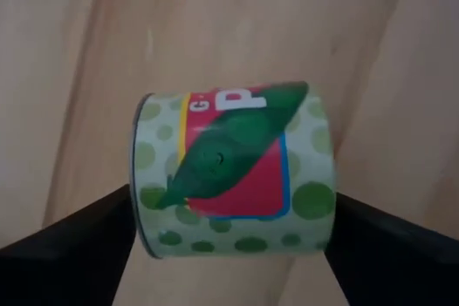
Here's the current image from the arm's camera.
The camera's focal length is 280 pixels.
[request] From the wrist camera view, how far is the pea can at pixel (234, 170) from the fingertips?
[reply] 42 mm
